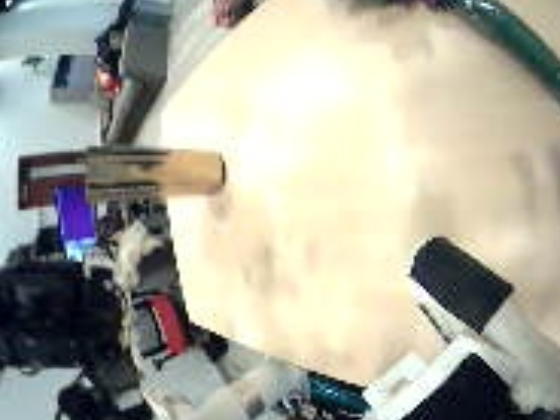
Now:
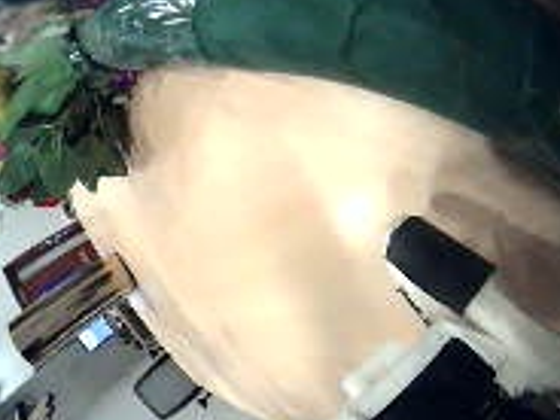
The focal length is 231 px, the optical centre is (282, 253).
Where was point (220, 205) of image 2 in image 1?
[425, 125]
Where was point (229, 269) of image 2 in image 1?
[404, 163]
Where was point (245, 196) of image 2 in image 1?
[445, 126]
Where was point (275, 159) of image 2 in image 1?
[470, 117]
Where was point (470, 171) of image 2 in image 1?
[532, 145]
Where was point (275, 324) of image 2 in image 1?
[419, 206]
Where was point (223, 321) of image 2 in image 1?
[356, 210]
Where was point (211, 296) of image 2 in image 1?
[362, 186]
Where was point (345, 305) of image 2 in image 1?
[476, 191]
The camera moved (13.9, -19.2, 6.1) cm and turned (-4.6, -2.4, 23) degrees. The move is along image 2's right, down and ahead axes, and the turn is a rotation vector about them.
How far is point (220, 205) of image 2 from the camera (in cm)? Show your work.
In image 1: (425, 125)
Lens distortion: too large to triangulate
Depth by eye ≈ 14.0 cm
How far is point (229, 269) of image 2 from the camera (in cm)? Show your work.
In image 1: (404, 163)
Lens distortion: too large to triangulate
Depth by eye ≈ 17.2 cm
